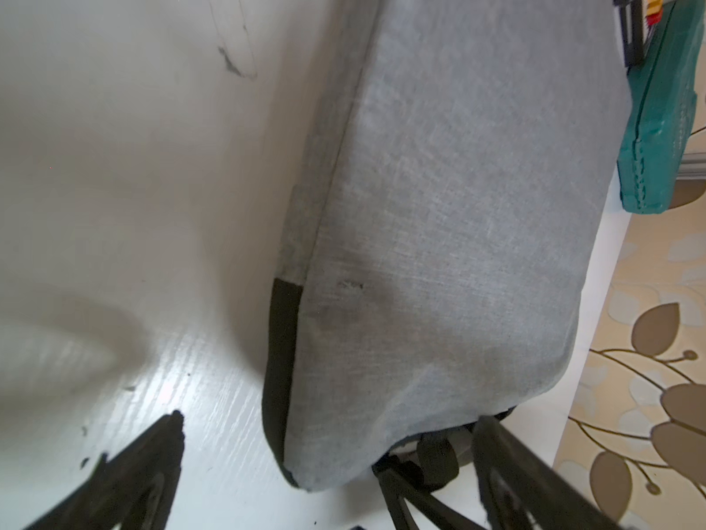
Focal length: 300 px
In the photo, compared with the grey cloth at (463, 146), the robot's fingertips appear lower.
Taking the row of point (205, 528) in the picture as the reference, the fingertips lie above it.
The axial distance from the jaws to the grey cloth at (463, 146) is 6.9 cm.
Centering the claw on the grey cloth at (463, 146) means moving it 5.7 cm to the right and 7.3 cm up.
